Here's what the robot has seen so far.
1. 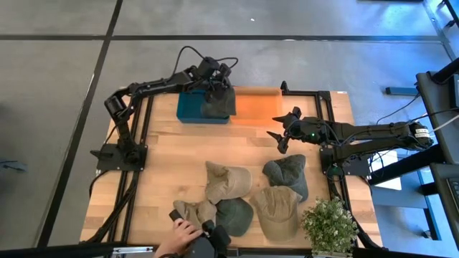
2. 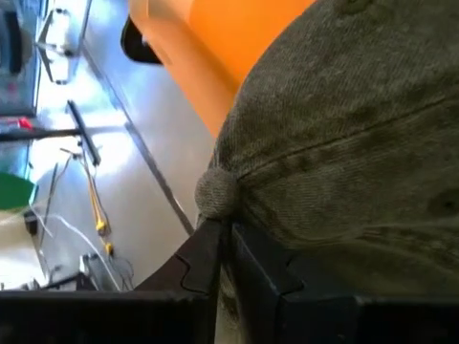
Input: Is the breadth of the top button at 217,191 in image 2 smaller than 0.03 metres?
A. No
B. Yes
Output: B. Yes
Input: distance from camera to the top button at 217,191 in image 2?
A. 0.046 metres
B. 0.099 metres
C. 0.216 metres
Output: B. 0.099 metres
